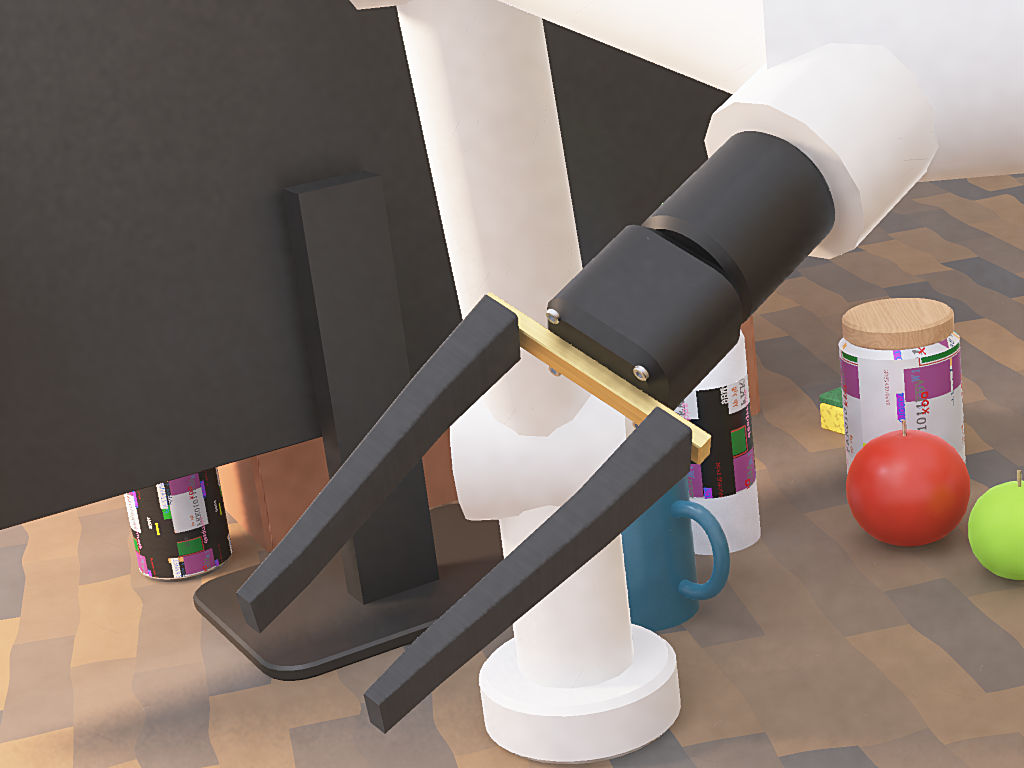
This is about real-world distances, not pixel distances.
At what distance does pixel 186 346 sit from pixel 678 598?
1.097ft

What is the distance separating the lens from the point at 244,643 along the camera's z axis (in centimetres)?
115.9

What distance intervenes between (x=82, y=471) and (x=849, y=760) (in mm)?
476

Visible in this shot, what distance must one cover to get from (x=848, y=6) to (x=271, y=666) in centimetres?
64.7

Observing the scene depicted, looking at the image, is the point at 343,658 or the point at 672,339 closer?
the point at 672,339

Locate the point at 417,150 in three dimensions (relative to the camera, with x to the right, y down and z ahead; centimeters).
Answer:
(-5.9, -14.7, 116.8)

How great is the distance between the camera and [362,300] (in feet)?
3.751

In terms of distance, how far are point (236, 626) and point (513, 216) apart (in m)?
0.430

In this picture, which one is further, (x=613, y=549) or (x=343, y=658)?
(x=343, y=658)

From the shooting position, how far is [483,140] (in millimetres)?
843

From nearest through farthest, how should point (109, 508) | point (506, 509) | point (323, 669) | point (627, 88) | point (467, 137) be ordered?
point (467, 137) < point (506, 509) < point (323, 669) < point (627, 88) < point (109, 508)

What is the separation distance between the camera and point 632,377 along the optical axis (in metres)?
0.563

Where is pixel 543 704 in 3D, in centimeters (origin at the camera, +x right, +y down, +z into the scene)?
(1.7, 17.0, 98.4)

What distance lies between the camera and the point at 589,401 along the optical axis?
3.102 feet

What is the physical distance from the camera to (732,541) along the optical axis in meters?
1.222

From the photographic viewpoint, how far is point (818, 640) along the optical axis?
3.582 feet

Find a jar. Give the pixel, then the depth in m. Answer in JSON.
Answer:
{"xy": [900, 372], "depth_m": 1.236}

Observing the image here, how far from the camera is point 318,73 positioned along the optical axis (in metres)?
1.125
